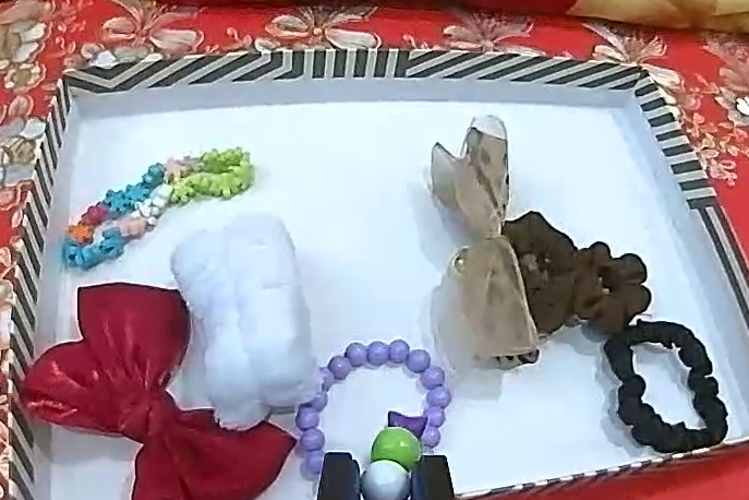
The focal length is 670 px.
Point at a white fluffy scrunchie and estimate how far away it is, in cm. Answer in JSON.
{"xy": [239, 281], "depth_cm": 24.1}
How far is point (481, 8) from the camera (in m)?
0.407
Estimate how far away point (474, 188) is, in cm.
29.4
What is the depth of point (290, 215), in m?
0.312
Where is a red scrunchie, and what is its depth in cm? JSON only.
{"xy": [106, 379], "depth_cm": 23.8}
